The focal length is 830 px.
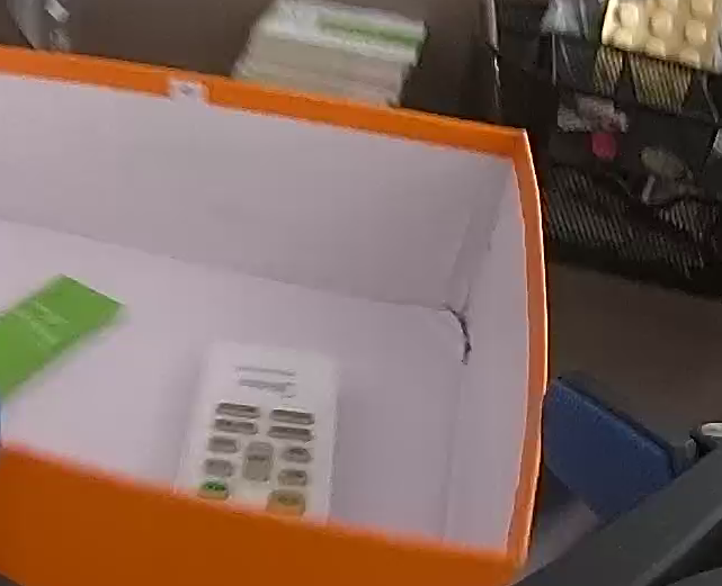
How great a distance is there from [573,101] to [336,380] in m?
0.182

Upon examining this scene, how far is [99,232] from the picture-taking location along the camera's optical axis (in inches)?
16.09

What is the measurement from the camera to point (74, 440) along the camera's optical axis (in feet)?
1.049

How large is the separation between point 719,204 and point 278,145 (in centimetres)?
23.8

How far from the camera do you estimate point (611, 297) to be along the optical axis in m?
0.440

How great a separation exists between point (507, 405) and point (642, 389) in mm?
163

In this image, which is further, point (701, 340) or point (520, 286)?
point (701, 340)

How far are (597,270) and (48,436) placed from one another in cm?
29.7

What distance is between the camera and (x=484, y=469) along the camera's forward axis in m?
0.262

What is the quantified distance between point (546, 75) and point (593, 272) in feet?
0.381

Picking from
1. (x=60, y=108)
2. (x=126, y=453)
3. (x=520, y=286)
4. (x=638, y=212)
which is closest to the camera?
(x=520, y=286)

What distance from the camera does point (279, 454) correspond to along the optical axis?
311 mm

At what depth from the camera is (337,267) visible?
39.8 cm

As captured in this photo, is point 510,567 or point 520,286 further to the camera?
point 520,286

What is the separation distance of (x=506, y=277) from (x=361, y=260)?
0.297 feet

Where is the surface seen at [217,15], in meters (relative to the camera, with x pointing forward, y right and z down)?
(0.516, -0.091, -0.179)

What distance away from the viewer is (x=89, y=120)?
36.4 cm

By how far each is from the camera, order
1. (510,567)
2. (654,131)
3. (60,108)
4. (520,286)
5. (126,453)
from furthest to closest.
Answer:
1. (654,131)
2. (60,108)
3. (126,453)
4. (520,286)
5. (510,567)

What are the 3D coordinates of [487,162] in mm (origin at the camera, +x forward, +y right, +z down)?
(347, 53, -54)

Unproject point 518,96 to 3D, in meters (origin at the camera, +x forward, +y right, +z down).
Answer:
(0.422, 0.083, -0.100)

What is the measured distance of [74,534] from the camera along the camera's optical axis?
8.50 inches

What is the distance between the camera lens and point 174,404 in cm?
34.3
